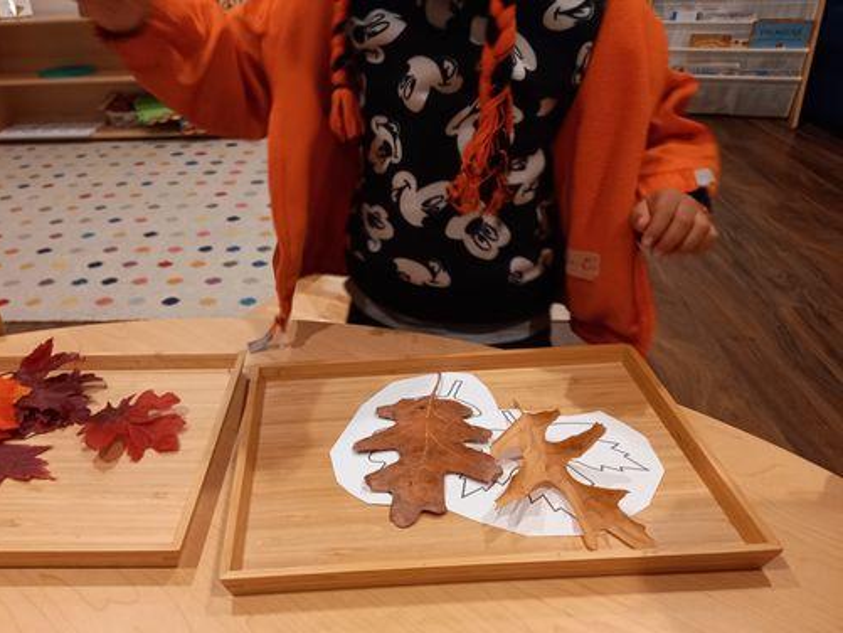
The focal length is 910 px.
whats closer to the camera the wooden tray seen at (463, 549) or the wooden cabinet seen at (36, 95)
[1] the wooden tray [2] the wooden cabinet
[1]
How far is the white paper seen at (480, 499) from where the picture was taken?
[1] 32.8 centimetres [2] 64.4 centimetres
[2]
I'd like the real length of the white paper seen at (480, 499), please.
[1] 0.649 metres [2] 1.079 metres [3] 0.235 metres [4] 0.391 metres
[3]
